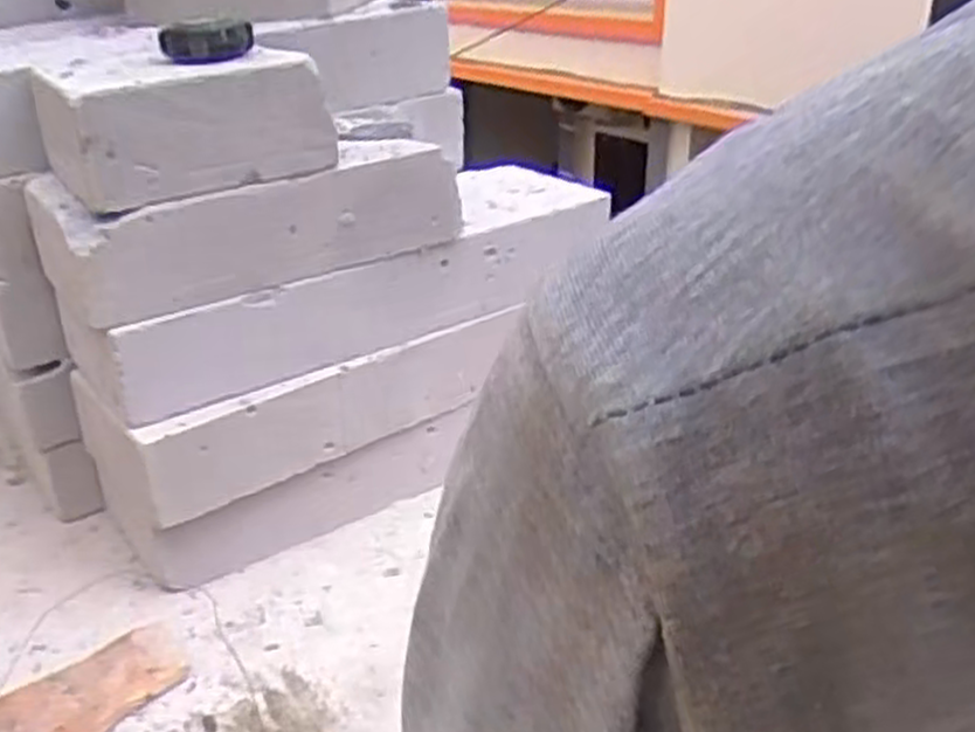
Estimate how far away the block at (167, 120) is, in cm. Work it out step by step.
Opposite edges: (43, 145), (327, 104)
Physical size ≈ 26.4 cm
Size in pixels = sqrt((327 - 43)^2 + (145 - 104)^2) = 287 px
Focal length ≈ 940 px
Depth = focal length * physical size / size in pixels = 940 * 26.4 / 287 = 86.5 cm
